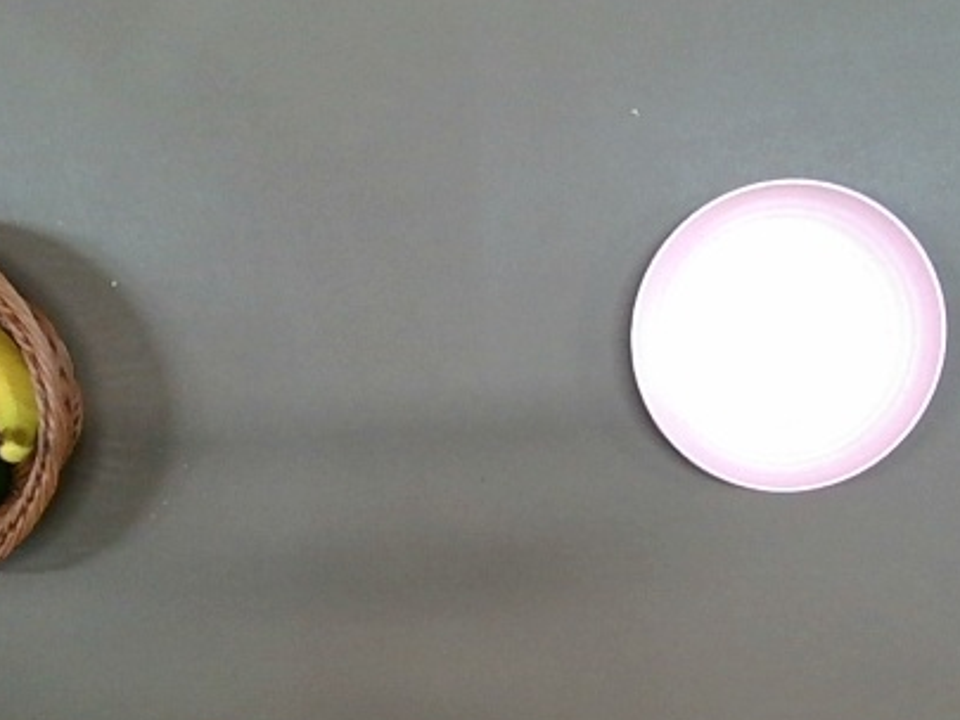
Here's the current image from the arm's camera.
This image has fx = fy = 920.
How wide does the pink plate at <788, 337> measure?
7.8 in.
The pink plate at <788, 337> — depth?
23.2 in.
